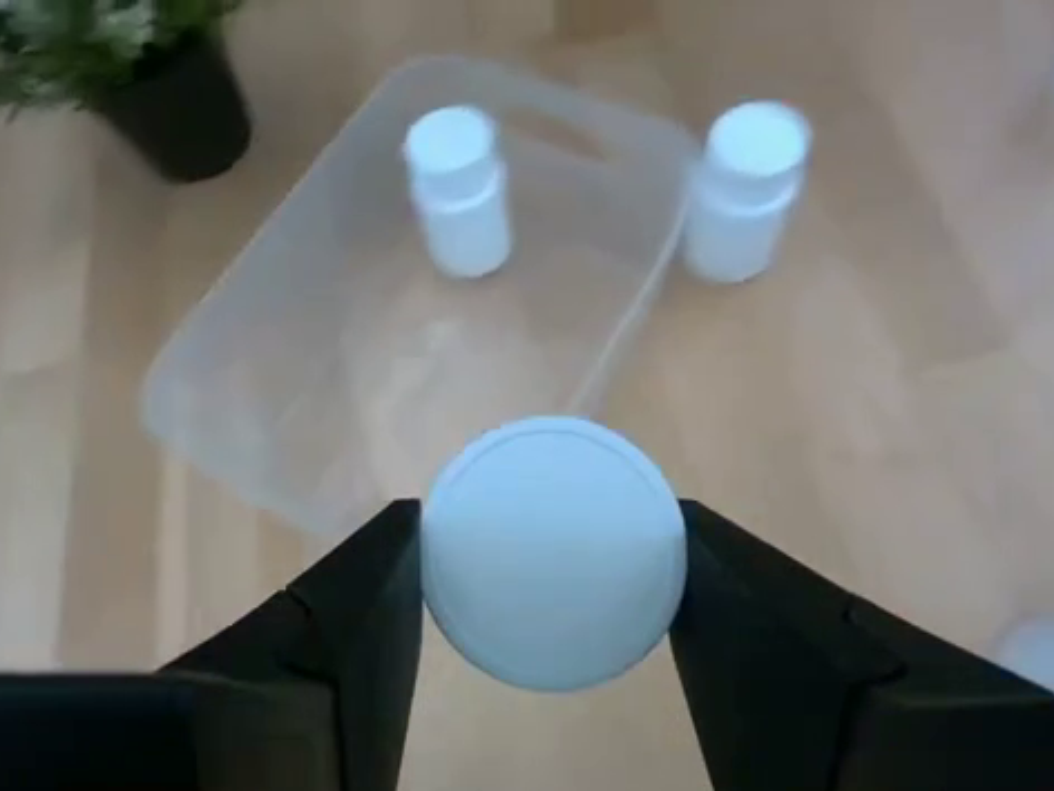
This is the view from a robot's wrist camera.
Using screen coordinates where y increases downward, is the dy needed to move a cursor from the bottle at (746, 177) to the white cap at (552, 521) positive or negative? positive
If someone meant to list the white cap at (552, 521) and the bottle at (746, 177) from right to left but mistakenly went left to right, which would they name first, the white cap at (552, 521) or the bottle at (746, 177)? the white cap
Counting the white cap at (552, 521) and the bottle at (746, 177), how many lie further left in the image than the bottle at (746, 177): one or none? one
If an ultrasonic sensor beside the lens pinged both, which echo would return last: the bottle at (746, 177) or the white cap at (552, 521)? the bottle
